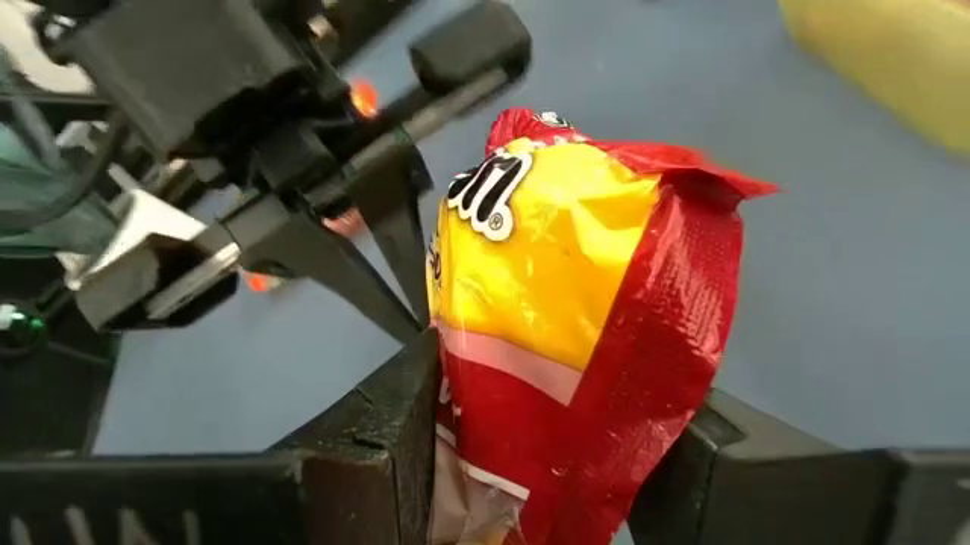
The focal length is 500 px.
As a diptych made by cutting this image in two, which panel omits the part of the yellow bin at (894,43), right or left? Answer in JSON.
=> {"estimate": "left"}
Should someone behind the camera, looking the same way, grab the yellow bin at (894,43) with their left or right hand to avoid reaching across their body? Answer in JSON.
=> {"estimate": "right"}
